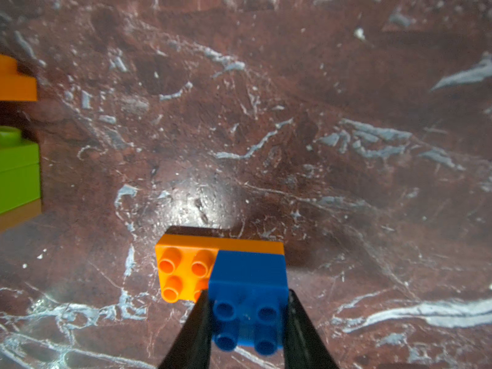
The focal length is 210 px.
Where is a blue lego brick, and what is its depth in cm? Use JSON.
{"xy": [247, 286], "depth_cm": 8.2}
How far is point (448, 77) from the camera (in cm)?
7.8
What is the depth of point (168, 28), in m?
0.083
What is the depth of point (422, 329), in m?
0.114
